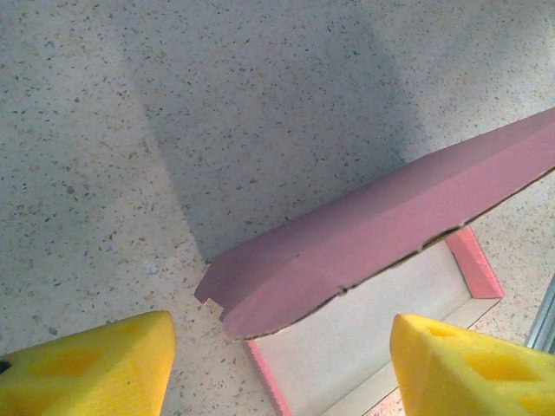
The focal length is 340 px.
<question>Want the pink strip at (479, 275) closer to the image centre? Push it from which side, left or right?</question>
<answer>Right.</answer>
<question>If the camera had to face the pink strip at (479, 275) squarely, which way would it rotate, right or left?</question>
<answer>Right.</answer>
